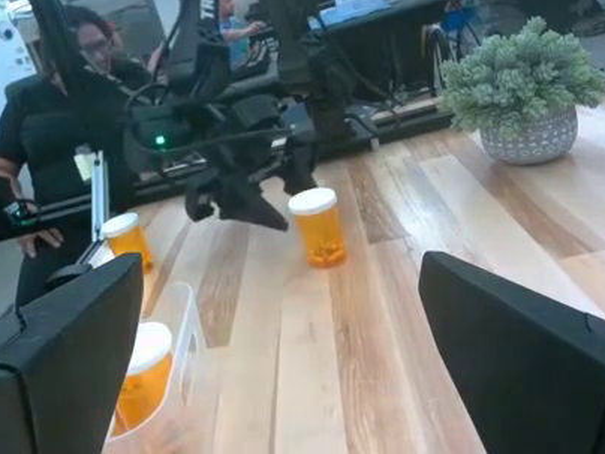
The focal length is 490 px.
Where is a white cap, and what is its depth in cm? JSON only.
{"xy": [313, 201], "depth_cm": 45.1}
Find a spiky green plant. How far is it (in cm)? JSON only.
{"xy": [529, 74], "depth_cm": 45.2}
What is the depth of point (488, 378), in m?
0.082
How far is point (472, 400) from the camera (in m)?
0.088
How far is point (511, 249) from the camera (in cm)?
40.1
